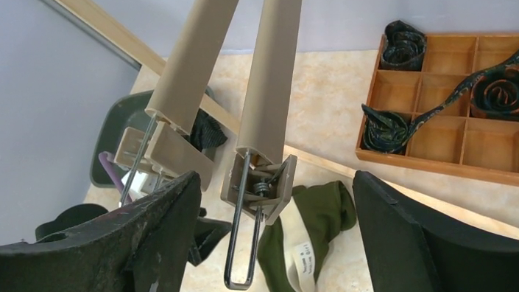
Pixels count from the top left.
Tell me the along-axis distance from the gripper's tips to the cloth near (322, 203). 0.191 m more.
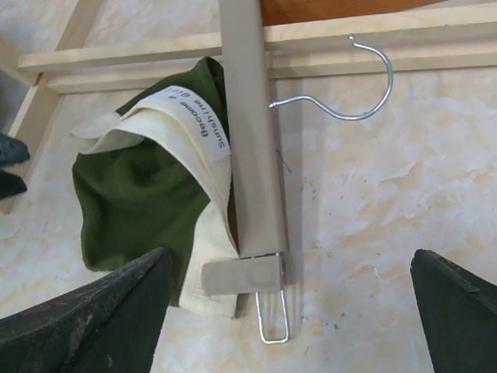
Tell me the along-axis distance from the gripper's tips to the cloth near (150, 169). 0.119 m more.
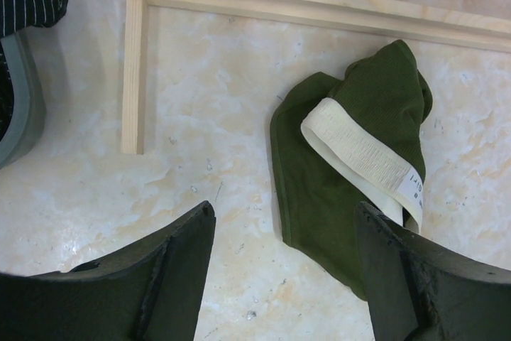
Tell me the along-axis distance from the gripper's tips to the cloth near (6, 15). 0.111 m more.
